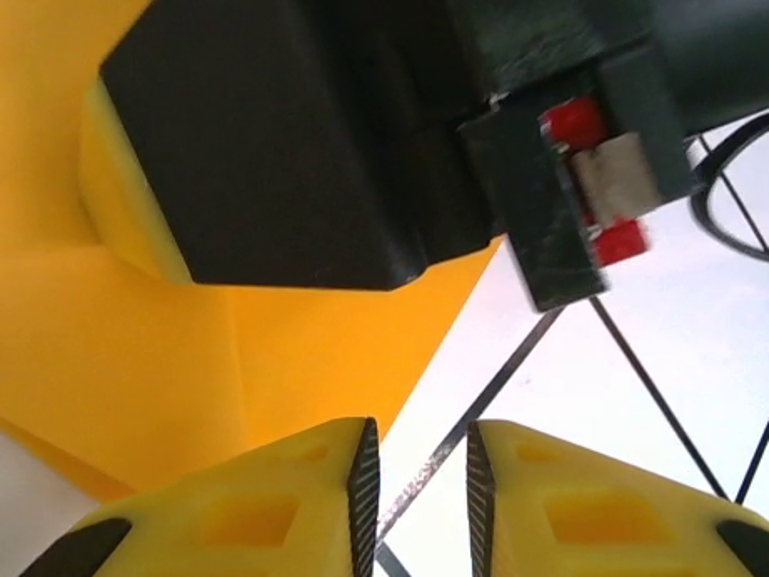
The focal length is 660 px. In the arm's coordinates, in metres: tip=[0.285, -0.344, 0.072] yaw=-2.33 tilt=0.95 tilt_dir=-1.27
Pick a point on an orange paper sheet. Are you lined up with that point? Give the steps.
Orange paper sheet: at (129, 379)
Going straight down, the gripper lands at: (263, 444)
Gap right in the image ≈ -0.029 m
Gap up in the image ≈ 0.011 m
Image right, in the arm's axes = (cos(yaw), sin(yaw)) = (cos(-2.33), sin(-2.33)) = (-0.688, -0.725)
Image up, in the arm's axes = (-sin(yaw), cos(yaw)) = (0.725, -0.688)
Move = gap right × image right + gap up × image up = -0.029 × (-0.688, -0.725) + 0.011 × (0.725, -0.688) = (0.028, 0.013) m
Goal = tip + move = (0.285, -0.344) + (0.028, 0.013) = (0.313, -0.331) m
Distance to move = √(0.028² + 0.013²) = 0.031 m
Lined up (within 0.02 m)? 0.031 ≥ 0.02, so no
